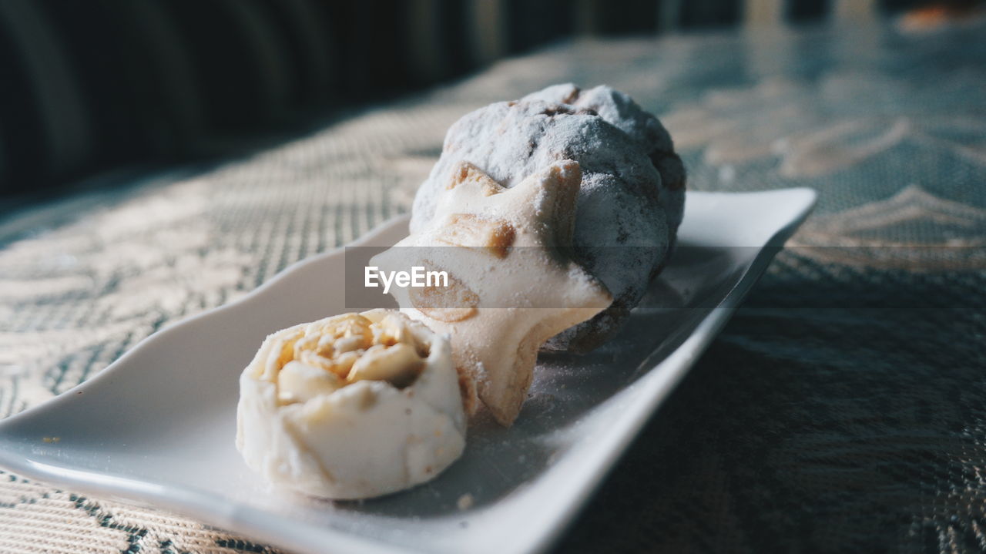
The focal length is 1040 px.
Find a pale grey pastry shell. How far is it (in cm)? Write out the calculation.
Position in the image: (605, 193)
Opposite edges: (490, 105), (662, 266)
Size in pixels = sqrt((662 - 490)^2 + (266 - 105)^2) = 236 px
Real size ≈ 5.0 cm
Depth = focal length * real size / size in pixels = 1040 * 5.0 / 236 = 22.0 cm
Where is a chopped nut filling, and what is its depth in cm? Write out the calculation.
Position in the image: (346, 357)
Opposite edges: (277, 369), (427, 345)
Size in pixels = sqrt((427 - 277)^2 + (369 - 345)^2) = 152 px
Real size ≈ 2.6 cm
Depth = focal length * real size / size in pixels = 1040 * 2.6 / 152 = 17.8 cm
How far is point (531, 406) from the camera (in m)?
0.20
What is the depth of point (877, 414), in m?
0.19
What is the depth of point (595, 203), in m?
0.21
